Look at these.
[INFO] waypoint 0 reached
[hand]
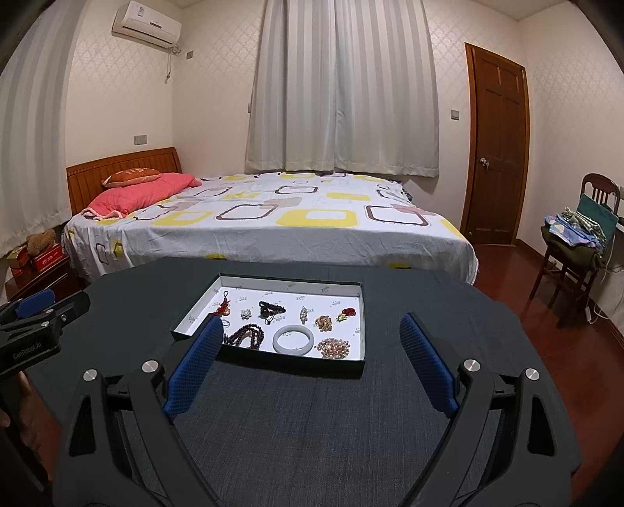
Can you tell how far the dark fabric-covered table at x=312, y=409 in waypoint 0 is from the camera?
About 10.7 in from the camera.
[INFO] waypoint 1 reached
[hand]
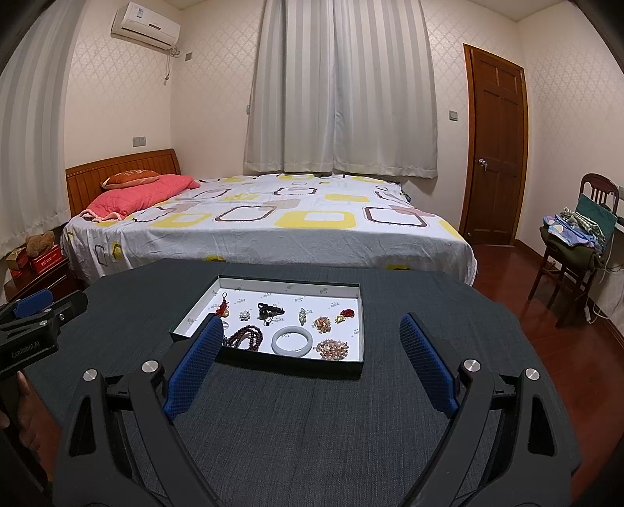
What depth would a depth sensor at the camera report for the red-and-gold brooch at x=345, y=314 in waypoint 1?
It's 17.8 in away.
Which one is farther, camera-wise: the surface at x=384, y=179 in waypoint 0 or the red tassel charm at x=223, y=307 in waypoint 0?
The surface at x=384, y=179 in waypoint 0.
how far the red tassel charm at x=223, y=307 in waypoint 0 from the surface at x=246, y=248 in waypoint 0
I get 11.9 in.
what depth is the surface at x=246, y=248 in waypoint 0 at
I'd say 29.1 in.
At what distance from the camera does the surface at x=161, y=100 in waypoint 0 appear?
Roughly 67.1 in.
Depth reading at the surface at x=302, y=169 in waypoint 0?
The camera is 77.0 in from the surface at x=302, y=169 in waypoint 0.
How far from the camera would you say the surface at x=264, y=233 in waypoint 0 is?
28.6 in from the camera.
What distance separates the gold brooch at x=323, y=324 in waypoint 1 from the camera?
The camera is 16.8 in from the gold brooch at x=323, y=324 in waypoint 1.
